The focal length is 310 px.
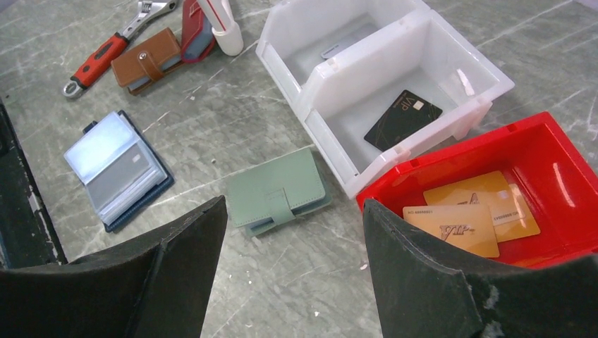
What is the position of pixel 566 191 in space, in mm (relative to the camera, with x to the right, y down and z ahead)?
(228, 21, 263)

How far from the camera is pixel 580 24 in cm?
37.5

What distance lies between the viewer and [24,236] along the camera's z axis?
413 millimetres

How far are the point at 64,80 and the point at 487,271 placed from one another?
0.658 meters

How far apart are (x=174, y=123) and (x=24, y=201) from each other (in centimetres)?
24.4

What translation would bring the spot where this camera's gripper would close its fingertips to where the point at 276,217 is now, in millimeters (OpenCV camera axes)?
(-24, 34, 174)

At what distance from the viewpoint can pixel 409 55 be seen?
0.358 metres

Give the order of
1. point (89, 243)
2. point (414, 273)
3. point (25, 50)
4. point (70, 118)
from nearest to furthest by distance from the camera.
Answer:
point (414, 273) < point (89, 243) < point (70, 118) < point (25, 50)

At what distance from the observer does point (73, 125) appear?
1.549 ft

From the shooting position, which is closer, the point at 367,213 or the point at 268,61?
the point at 367,213

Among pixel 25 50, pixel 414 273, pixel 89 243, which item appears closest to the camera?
pixel 414 273

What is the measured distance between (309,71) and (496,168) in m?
0.258

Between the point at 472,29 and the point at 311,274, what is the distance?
0.375m

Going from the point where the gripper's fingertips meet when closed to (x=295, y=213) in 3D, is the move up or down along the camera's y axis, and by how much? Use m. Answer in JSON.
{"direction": "down", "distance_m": 0.032}

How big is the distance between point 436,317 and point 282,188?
0.894 ft

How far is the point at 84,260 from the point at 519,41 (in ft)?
1.584

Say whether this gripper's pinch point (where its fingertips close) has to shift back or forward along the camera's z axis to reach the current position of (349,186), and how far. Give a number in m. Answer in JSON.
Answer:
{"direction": "forward", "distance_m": 0.167}

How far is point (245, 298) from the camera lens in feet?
1.082

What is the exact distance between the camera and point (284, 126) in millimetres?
399

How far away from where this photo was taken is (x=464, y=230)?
308mm

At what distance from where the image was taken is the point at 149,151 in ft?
1.361

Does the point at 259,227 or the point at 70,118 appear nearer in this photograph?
the point at 259,227

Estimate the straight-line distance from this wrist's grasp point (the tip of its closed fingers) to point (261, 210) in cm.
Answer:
18.4

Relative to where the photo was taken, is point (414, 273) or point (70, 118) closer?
point (414, 273)

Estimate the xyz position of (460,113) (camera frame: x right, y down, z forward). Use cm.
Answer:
(14.2, -5.0, 27.8)

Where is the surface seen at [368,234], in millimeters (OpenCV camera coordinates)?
(28, 29, 135)

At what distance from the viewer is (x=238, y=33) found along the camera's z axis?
0.431m
